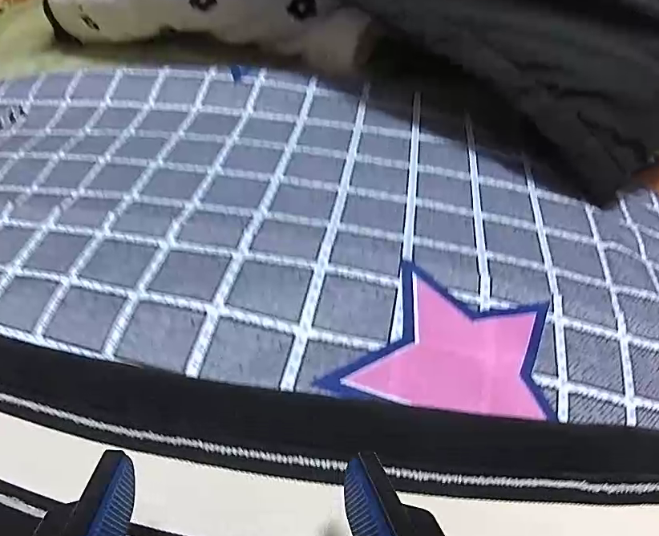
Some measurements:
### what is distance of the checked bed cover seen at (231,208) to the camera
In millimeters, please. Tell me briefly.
Depth: 287 millimetres.

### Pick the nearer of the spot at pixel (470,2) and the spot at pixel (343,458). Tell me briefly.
The spot at pixel (343,458), it seems.

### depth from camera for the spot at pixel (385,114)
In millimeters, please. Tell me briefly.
I'd say 377 millimetres.

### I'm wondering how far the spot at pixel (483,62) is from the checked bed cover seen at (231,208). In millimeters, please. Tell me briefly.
Around 199 millimetres, point to point.

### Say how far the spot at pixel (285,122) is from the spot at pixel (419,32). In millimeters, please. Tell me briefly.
Just about 122 millimetres.

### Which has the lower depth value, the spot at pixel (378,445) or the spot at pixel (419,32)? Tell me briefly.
The spot at pixel (378,445) is in front.

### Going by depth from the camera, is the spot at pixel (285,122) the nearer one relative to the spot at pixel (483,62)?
No.

